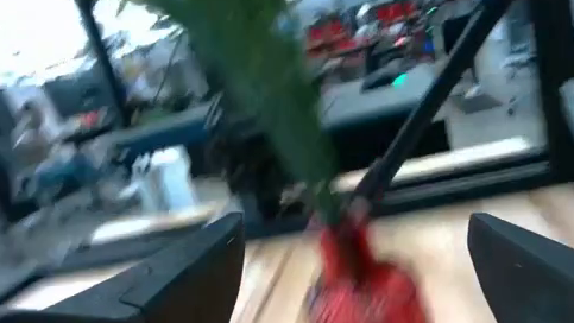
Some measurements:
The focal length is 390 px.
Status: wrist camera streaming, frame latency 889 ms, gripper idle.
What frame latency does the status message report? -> 889 ms
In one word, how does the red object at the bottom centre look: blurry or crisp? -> Blurry
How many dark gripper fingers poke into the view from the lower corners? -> There are two dark gripper fingers.
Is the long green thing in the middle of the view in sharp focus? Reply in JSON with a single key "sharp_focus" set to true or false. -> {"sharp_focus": false}
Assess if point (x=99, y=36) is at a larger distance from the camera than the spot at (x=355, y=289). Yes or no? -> yes
